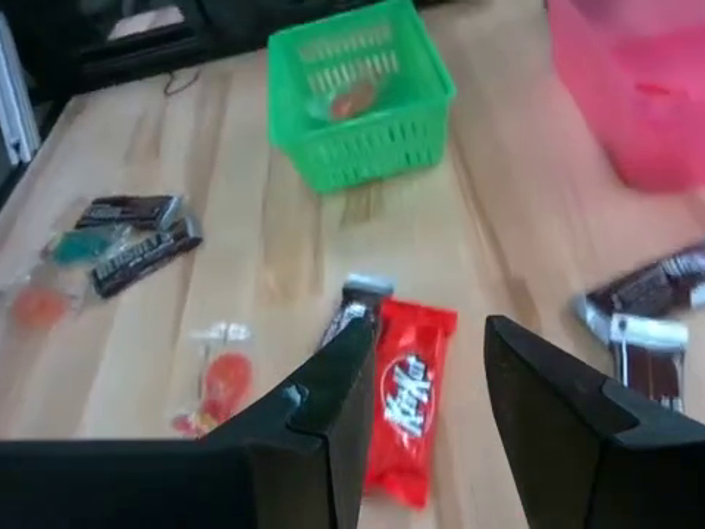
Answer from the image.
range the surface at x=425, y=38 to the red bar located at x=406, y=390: 233mm.
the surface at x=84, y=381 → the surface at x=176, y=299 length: 65mm.
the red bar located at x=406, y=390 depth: 210mm.
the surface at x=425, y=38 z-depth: 314mm.
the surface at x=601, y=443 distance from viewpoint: 58mm.
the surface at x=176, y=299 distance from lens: 302mm.
